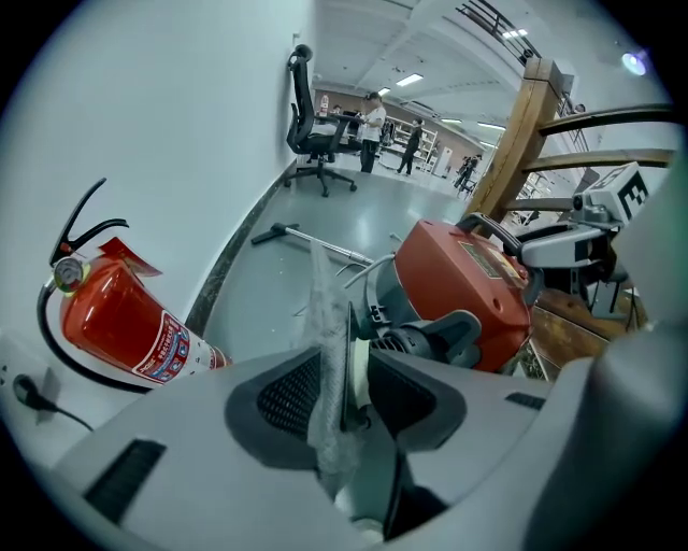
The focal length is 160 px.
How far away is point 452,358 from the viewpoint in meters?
0.121

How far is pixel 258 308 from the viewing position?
20.08 inches

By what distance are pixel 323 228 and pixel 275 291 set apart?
0.502 meters

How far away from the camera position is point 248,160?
629mm

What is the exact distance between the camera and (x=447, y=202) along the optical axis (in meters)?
2.137

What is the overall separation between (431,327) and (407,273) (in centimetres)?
7.8

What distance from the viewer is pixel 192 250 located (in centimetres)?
36.5

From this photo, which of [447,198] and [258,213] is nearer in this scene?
[258,213]

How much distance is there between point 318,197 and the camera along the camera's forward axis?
48.78 inches

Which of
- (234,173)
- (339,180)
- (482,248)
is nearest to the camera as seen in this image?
(482,248)

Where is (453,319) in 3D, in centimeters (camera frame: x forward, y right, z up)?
(10.1, 7.8, -3.3)

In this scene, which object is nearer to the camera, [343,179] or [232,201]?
[232,201]

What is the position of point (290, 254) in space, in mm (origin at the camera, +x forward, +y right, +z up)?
(710, -239, 83)

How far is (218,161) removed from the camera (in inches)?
15.88

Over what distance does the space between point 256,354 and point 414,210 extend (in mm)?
1675

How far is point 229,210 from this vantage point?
551 millimetres

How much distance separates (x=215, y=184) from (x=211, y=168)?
2.34 inches

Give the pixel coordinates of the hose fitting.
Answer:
(362, 371)

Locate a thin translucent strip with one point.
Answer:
(328,356)
